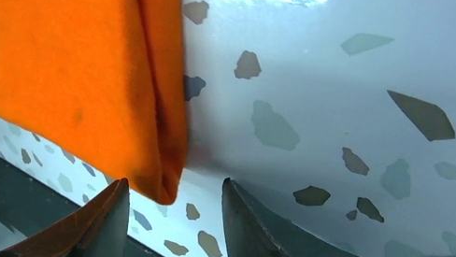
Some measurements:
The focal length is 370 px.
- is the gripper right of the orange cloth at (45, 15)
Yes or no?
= Yes.
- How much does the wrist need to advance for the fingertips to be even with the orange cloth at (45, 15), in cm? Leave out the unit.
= 5.8
